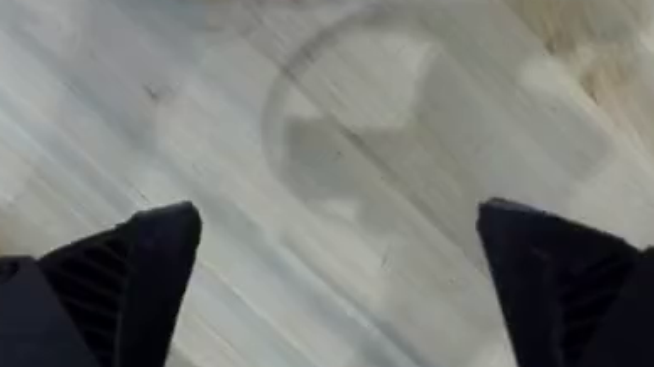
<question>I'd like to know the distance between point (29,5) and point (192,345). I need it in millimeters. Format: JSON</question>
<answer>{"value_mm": 275}</answer>
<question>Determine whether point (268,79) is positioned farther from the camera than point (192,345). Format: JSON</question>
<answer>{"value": false}</answer>
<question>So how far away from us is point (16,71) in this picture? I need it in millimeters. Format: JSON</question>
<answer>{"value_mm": 431}</answer>
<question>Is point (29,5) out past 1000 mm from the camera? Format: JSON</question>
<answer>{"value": false}</answer>
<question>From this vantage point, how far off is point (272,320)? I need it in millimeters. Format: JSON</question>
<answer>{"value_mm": 475}</answer>
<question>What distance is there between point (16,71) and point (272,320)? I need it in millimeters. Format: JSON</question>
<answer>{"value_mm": 257}</answer>
